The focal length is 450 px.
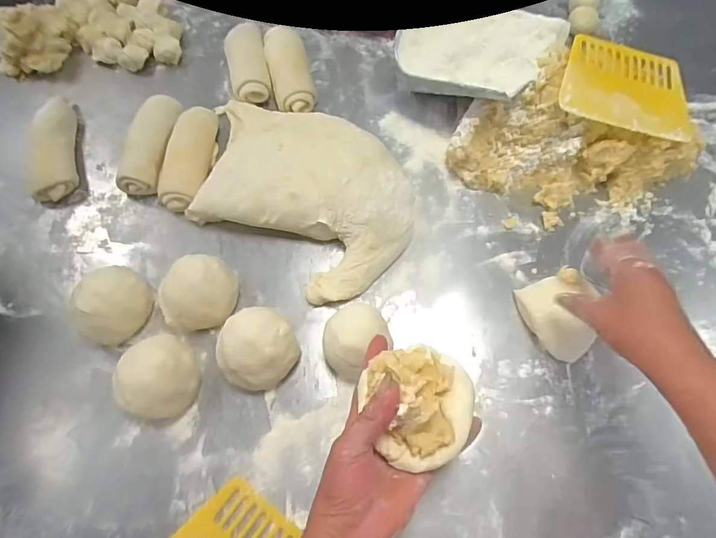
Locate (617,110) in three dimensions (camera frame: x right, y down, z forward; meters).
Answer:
(0.305, -0.187, 0.532)

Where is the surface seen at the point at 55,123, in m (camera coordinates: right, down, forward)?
(-0.401, -0.193, 0.600)

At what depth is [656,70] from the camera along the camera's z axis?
55.0 centimetres

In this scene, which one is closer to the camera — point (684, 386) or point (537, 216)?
point (684, 386)

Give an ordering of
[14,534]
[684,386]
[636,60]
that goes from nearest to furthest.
[684,386]
[14,534]
[636,60]

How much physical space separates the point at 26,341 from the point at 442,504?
20.02 inches

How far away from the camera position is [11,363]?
0.528 metres

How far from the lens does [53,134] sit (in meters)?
0.597

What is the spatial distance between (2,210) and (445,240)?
0.591 meters

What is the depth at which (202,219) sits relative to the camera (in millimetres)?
564

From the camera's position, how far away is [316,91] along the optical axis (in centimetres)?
65.1

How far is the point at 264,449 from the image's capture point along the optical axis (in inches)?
19.03

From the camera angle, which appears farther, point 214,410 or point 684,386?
point 214,410

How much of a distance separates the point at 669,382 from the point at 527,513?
206 mm

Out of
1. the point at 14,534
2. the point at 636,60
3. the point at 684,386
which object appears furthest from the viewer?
the point at 636,60

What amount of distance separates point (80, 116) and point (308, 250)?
38.3 centimetres

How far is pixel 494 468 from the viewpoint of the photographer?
1.554 feet

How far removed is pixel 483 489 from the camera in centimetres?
46.7

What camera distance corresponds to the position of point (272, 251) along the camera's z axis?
1.867 feet

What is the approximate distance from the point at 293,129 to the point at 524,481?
0.480 m

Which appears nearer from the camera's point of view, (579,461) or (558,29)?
(579,461)

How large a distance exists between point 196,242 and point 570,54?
1.661 feet

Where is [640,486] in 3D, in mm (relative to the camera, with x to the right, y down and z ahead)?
(286, 220, 460)
